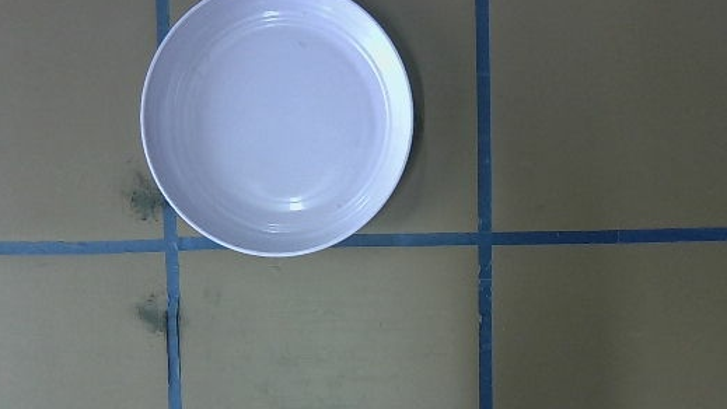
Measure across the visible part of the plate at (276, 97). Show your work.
Real size ~ 19.7 cm
Edge pixels: (140, 116), (412, 116)
Size in pixels = 412 - 140 = 272 px
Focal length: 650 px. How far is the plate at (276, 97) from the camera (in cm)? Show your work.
Depth = focal length * real size / size in pixels = 650 * 19.7 / 272 = 47.1 cm
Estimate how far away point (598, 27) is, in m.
0.47
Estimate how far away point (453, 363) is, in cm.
49.0
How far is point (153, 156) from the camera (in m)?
0.47
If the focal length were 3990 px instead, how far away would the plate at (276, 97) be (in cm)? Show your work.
Depth = focal length * real size / size in pixels = 3990 * 19.7 / 272 = 289.0 cm
